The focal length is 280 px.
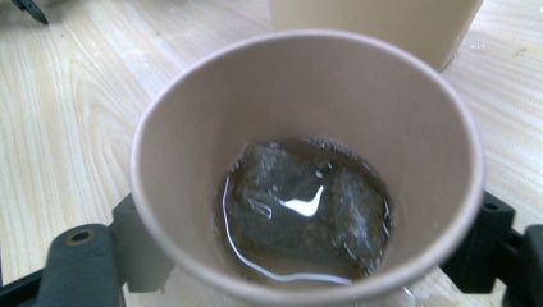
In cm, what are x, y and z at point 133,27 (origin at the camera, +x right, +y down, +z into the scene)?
(-14.0, -12.9, 28.3)

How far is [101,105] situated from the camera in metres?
0.209

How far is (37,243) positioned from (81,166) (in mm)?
48

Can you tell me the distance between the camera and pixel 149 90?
21.2 cm

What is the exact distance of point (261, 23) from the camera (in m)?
0.252

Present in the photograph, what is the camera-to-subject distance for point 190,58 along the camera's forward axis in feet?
0.761

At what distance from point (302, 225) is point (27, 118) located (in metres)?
0.238

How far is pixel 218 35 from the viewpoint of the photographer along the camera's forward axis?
0.250 meters

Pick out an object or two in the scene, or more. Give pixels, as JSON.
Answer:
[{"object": "cup", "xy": [307, 82]}, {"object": "wet tea bag", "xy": [301, 205]}]

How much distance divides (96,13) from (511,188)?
406 mm

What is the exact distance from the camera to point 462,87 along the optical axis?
0.566 ft

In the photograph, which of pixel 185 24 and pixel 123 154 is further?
pixel 185 24

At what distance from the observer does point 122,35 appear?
0.904ft

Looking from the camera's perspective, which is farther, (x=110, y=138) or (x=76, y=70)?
(x=76, y=70)

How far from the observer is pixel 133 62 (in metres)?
0.241

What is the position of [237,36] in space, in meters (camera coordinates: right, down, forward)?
(-0.029, -0.103, 0.244)

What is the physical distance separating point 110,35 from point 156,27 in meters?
0.049

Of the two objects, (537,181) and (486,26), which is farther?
(486,26)
